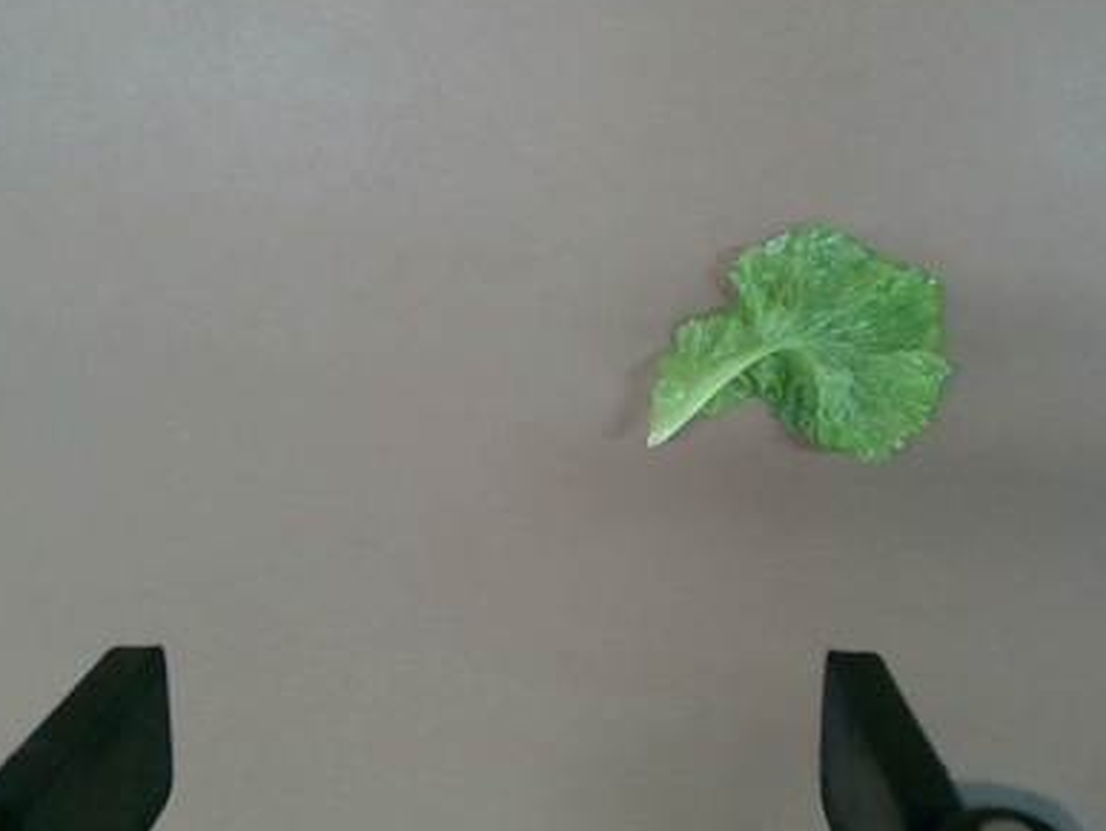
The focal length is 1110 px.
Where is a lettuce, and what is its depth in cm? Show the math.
Position in the image: (806, 342)
Edge pixels: (674, 332), (943, 350)
Span in the image = √((943 − 674)² + (350 − 332)²) = 270 px
True span ≈ 14.6 cm
Distance = focal length × true span ÷ span in the image = 1110 × 14.6 ÷ 270 = 60.0 cm
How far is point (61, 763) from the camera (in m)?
0.12
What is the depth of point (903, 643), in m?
0.63
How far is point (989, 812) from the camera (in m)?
0.11
